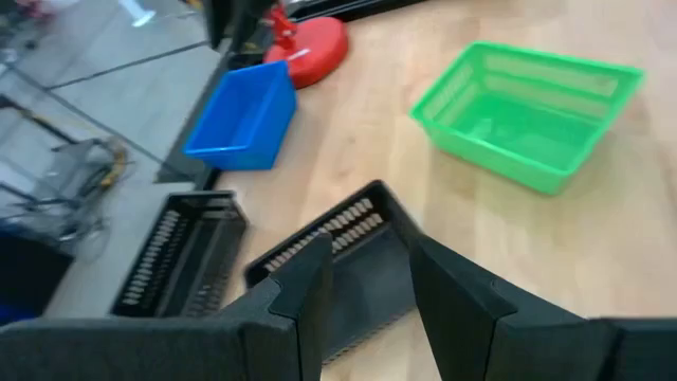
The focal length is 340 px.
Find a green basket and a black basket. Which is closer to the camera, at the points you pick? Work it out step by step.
Green basket: at (518, 110), depth ~ 35.1 cm
Black basket: at (177, 278), depth ~ 41.4 cm
Compare the depths: 35.1 < 41.4
Closer: green basket
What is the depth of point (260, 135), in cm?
42.1
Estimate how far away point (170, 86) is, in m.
2.692
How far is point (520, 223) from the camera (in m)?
0.292
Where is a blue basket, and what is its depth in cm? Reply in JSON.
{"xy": [240, 128], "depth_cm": 52.4}
